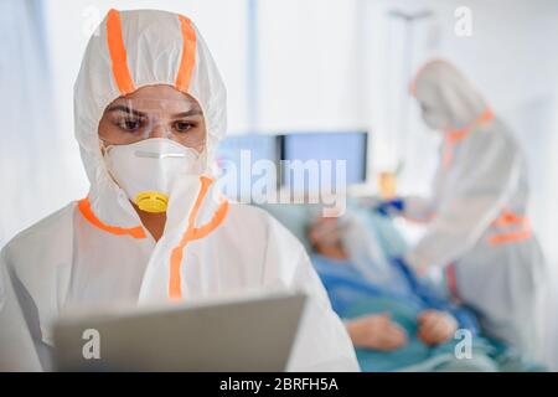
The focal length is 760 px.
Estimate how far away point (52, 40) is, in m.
1.335
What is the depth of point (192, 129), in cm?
126.9
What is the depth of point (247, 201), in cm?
138.1
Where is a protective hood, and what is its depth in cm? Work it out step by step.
Location: (129, 72)
Endpoints: (92, 209), (174, 15)
Apparent size = √((174 − 92)² + (209 − 15)²) = 211 px
True size ≈ 34.0 cm
Depth = focal length × true size / apparent size = 760 × 34.0 / 211 = 122.5 cm
